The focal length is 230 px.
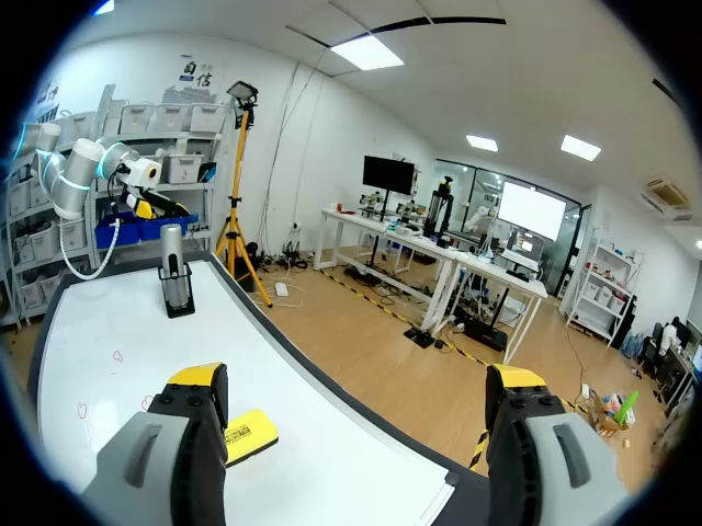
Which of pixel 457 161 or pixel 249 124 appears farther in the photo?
pixel 457 161

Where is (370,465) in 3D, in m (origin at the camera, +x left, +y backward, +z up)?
(-0.017, -0.220, -0.257)

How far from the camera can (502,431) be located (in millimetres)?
49

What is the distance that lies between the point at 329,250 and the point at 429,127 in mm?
3151

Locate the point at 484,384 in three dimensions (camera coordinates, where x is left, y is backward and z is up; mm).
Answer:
(-951, -1378, -866)

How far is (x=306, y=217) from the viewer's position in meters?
3.100

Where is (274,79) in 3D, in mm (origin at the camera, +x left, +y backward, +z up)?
(954, -1893, 2195)

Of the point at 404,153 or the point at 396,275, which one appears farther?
the point at 404,153

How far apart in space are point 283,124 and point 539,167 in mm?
4917

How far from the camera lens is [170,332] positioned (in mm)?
344

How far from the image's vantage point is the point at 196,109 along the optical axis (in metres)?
1.083

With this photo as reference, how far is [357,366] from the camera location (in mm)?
1452

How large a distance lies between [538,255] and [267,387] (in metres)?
2.156

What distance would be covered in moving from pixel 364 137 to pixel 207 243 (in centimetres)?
284.7

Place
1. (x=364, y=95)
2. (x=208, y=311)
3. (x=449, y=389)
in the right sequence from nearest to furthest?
(x=208, y=311)
(x=449, y=389)
(x=364, y=95)

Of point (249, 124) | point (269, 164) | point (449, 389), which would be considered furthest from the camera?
point (269, 164)

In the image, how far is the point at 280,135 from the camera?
91.03 inches

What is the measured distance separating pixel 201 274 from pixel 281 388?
48.0cm

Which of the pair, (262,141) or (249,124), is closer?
(249,124)

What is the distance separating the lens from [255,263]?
225.9 centimetres

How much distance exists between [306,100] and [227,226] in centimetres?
186.4

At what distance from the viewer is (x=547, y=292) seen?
4262 millimetres

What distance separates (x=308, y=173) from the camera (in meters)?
2.851
